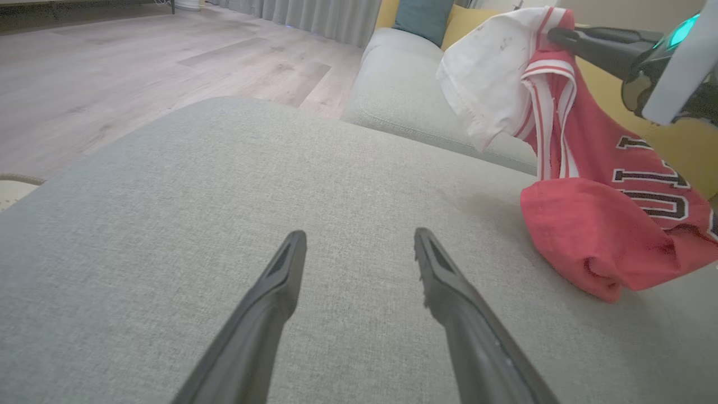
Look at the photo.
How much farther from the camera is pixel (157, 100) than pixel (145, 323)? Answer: Approximately 944 mm.
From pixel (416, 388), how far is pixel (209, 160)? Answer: 275 mm or so.
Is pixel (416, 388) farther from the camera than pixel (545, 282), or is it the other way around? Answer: Pixel (545, 282) is further.
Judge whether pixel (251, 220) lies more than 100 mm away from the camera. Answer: Yes.
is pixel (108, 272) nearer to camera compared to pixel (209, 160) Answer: Yes.
